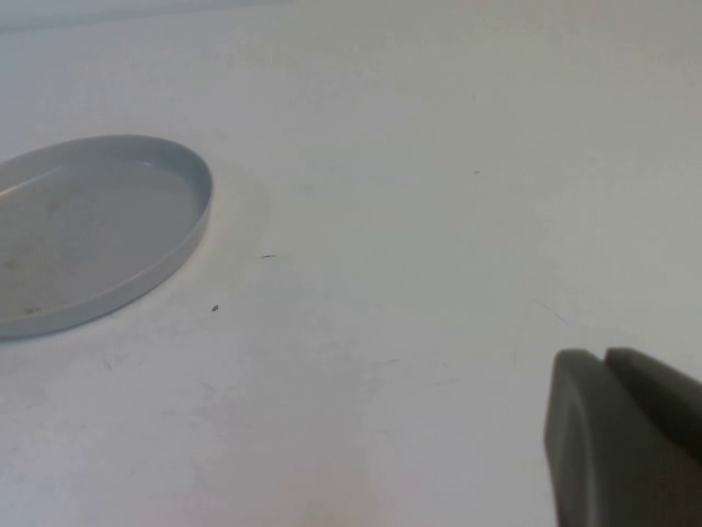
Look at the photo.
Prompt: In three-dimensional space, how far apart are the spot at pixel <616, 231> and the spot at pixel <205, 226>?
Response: ~23.2 cm

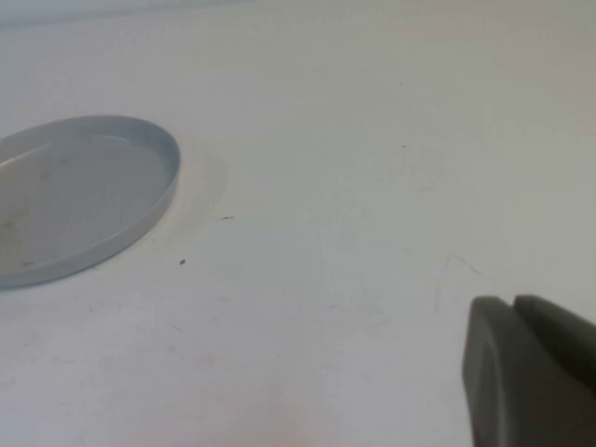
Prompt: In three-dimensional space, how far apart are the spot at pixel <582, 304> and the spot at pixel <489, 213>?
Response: ~8.2 cm

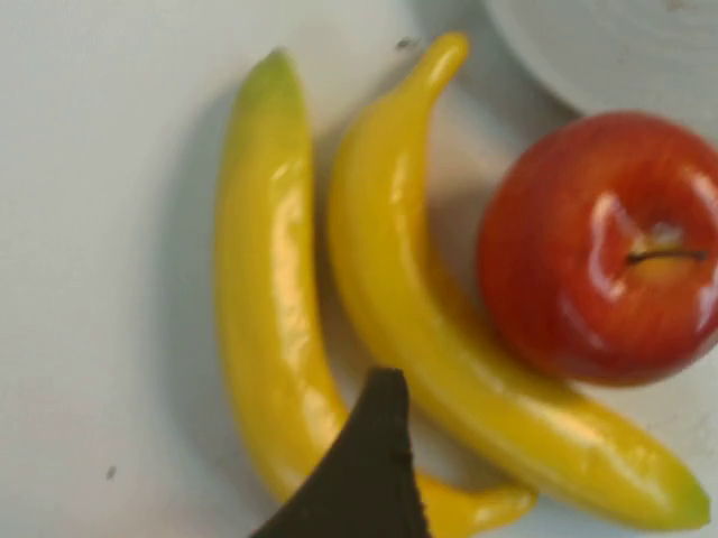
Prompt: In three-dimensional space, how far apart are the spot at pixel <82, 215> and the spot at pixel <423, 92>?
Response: ~13.6 cm

